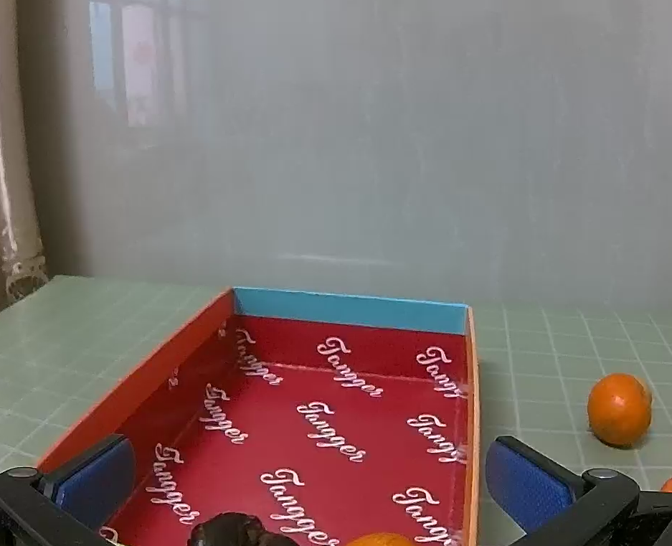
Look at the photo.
measured depth of the red box at (348, 331):
35.6 cm.
depth to the dark fruit at (241, 540):
18.0 cm.
range to pixel (575, 113):
45.0 cm.
nearest pick (pixel (385, 251), pixel (186, 356)):
Pixel (186, 356).
